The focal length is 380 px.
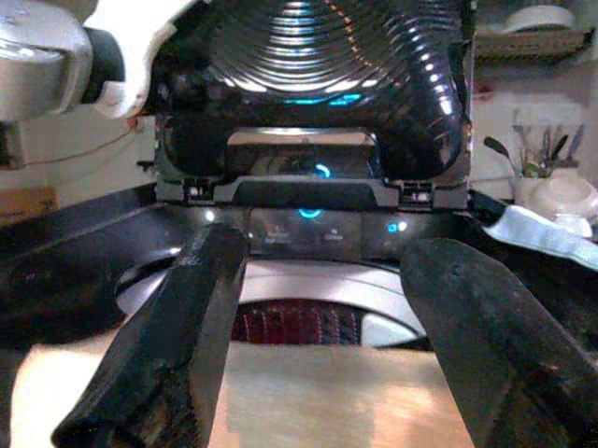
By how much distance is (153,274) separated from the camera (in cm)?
50.0

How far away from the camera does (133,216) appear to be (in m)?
0.49

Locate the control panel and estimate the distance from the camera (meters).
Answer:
[308, 214], 0.563 meters

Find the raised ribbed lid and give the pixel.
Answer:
(328, 55)

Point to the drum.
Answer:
(308, 321)

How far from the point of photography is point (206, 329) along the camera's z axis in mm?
67

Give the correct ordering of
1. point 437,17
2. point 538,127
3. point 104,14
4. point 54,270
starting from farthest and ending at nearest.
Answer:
point 538,127 → point 437,17 → point 54,270 → point 104,14

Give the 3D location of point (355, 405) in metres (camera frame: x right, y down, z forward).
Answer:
(0.026, 0.088, 0.177)

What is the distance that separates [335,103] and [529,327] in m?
0.47

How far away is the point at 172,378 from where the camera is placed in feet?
0.19

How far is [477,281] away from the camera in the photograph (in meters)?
0.07

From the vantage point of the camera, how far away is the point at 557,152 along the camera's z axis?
1.25m

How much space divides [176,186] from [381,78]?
1.057 feet

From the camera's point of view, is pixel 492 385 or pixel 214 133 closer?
pixel 492 385

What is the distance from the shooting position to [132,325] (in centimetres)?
6.6

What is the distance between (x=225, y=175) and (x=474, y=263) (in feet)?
1.65

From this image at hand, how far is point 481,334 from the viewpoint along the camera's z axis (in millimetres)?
67

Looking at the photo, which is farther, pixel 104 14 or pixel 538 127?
pixel 538 127

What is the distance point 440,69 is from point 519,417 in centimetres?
49.4

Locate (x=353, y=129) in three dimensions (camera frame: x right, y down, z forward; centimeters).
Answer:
(7.4, -12.3, 51.4)
